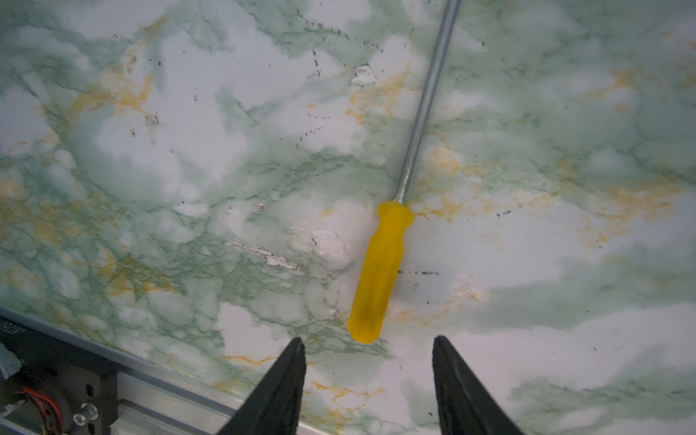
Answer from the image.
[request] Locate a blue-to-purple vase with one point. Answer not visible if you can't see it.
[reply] not visible
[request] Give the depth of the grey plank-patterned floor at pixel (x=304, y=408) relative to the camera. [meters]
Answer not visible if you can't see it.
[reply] not visible
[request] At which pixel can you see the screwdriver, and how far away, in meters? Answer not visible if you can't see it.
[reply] (x=380, y=271), 0.116 meters
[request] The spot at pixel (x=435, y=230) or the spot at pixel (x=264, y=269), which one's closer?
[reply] Closer: the spot at pixel (x=435, y=230)
